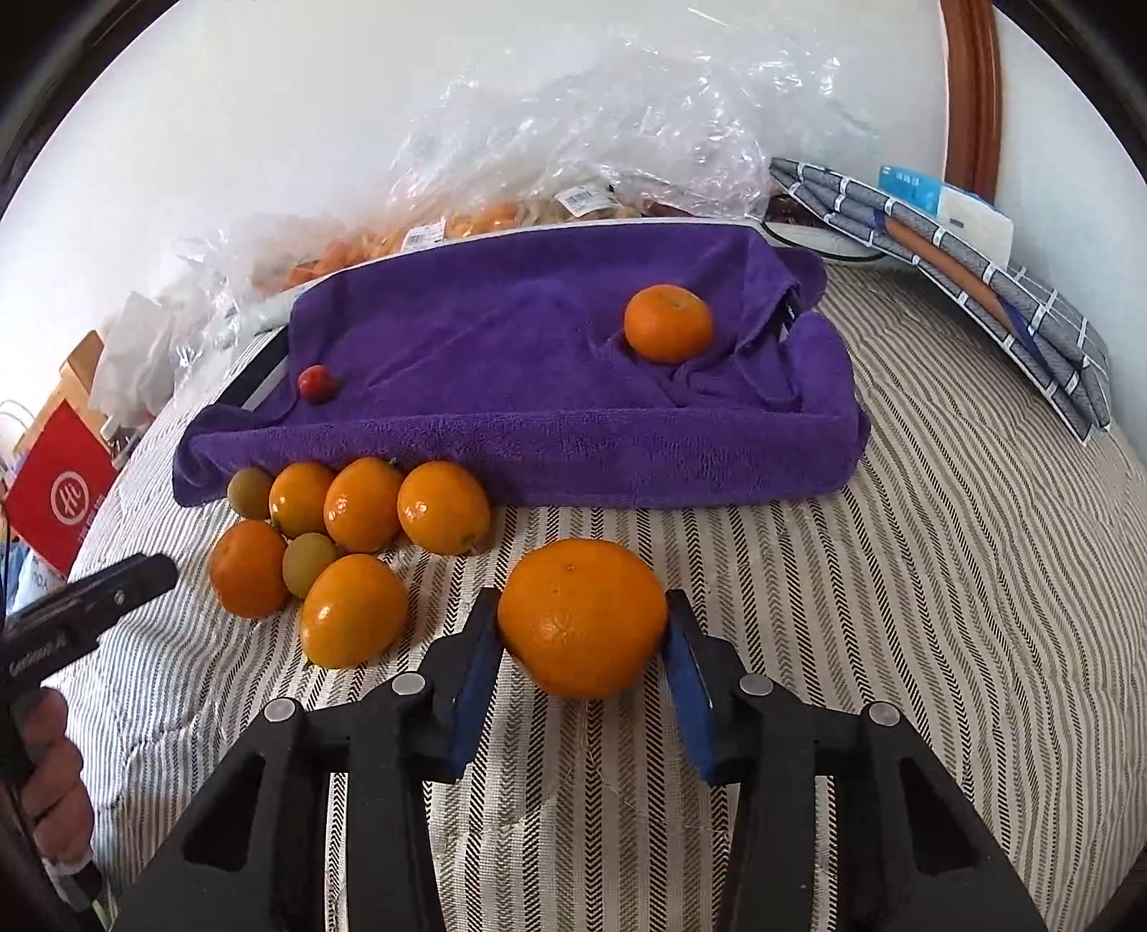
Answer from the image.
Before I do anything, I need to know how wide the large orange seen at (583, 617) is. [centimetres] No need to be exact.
4 cm
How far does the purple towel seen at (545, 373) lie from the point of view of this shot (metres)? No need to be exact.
0.21 m
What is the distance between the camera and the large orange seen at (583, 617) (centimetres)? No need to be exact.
10 cm
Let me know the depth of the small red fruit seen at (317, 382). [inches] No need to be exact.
9 in
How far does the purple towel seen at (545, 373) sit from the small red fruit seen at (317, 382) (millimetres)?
137 mm
